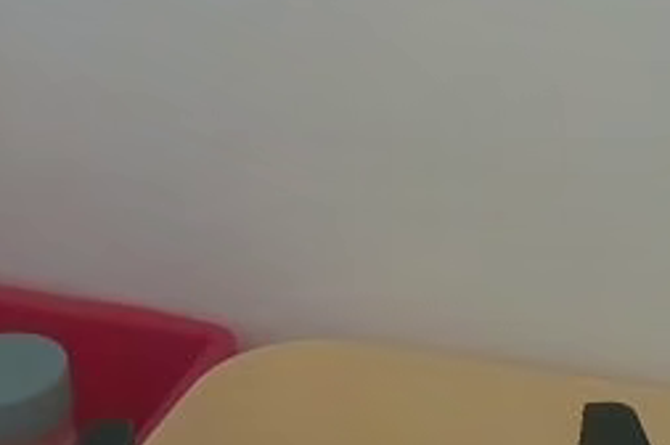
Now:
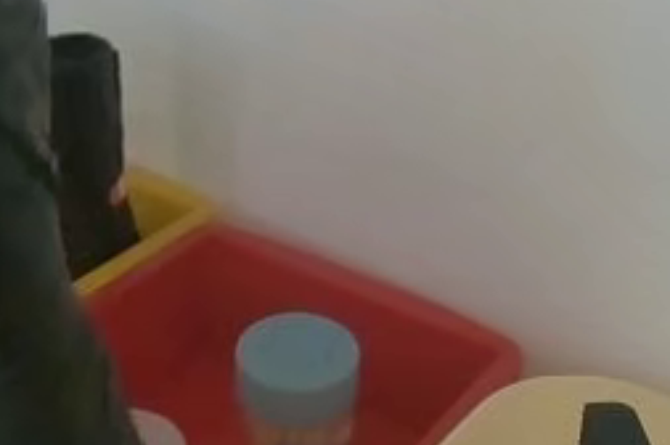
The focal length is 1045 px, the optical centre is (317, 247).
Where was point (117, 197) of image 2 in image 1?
out of view
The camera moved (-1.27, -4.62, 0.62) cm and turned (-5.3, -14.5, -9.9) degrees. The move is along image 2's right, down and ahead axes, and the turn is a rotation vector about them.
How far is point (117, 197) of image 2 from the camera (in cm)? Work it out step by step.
Match in image 1: out of view, so can't triangulate
Depth by eye ≈ 49.5 cm
